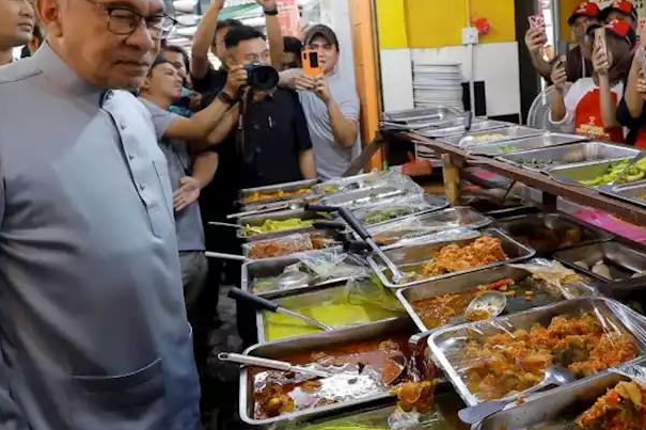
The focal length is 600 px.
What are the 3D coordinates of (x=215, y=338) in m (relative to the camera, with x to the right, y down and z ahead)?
(-0.79, 0.96, 5.02)

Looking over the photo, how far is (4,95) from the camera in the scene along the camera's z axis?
1.75m

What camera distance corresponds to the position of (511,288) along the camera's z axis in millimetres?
2428

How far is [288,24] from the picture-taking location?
8153 millimetres

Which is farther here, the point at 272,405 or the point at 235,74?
the point at 235,74

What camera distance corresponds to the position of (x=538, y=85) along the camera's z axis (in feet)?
18.9

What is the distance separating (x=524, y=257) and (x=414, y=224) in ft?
2.83

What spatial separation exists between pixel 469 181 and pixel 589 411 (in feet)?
9.09

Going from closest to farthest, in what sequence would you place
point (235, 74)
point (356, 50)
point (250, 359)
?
1. point (250, 359)
2. point (235, 74)
3. point (356, 50)

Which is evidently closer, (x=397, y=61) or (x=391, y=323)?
(x=391, y=323)

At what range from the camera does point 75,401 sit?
1794 mm

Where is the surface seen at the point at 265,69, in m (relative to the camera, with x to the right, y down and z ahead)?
(-0.31, -0.85, 3.56)

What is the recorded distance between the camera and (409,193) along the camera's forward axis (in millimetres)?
3931

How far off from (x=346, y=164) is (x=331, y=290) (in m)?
2.60

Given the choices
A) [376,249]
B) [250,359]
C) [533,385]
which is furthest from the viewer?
[376,249]

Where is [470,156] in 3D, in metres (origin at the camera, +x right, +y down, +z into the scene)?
(0.74, -0.29, 2.88)

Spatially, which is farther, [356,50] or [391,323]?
[356,50]

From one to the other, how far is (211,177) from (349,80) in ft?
7.16

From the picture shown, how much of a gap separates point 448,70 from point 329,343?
3.81m

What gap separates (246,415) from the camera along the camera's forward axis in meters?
1.91

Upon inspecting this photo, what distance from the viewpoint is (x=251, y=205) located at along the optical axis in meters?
4.24

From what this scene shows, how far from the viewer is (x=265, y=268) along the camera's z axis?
3164 mm

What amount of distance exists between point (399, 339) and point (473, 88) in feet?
12.1
